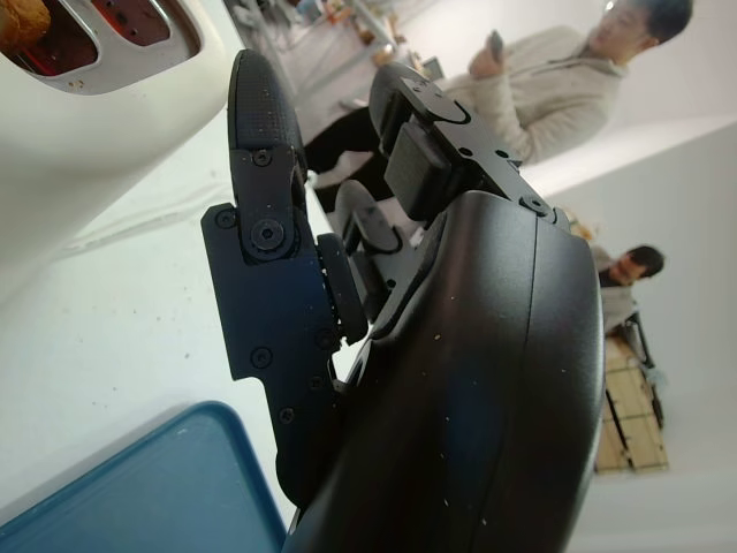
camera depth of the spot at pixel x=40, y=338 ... 195 millimetres.
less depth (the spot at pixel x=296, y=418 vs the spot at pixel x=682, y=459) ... The spot at pixel x=296, y=418.
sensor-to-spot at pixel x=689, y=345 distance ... 2571 millimetres.
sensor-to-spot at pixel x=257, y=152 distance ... 77 millimetres.
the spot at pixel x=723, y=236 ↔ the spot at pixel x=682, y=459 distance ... 1674 millimetres.
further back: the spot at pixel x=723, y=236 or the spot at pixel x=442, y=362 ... The spot at pixel x=723, y=236.
